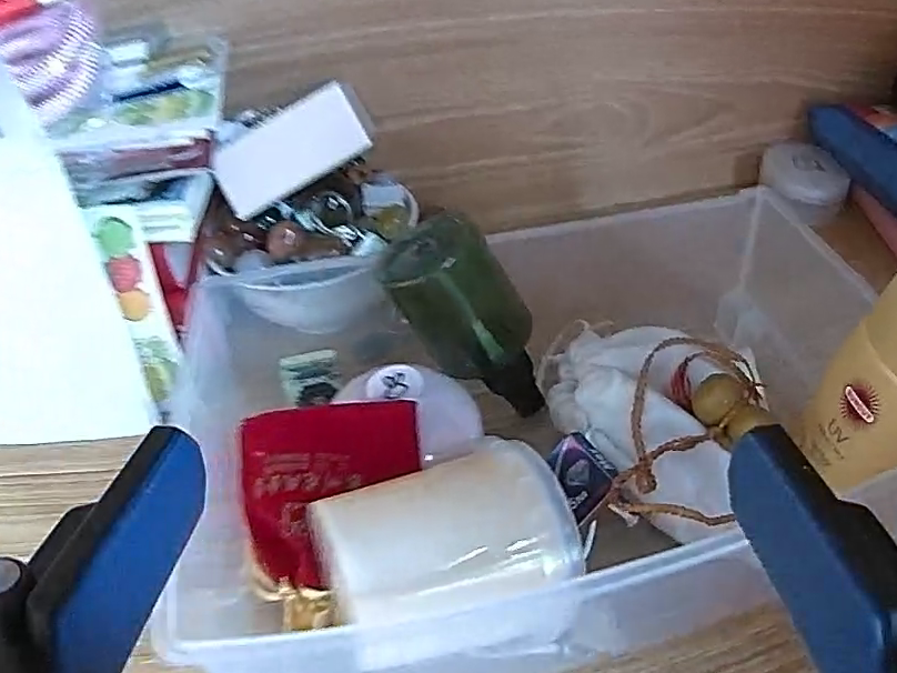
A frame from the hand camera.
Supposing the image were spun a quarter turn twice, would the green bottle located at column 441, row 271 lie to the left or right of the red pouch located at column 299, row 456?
left
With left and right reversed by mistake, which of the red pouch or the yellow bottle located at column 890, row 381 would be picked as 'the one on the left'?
the yellow bottle
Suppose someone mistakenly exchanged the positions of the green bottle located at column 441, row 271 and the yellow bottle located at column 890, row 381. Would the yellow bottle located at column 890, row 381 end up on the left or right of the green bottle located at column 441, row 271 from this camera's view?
left
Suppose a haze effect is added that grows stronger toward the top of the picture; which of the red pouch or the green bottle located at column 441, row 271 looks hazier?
the green bottle
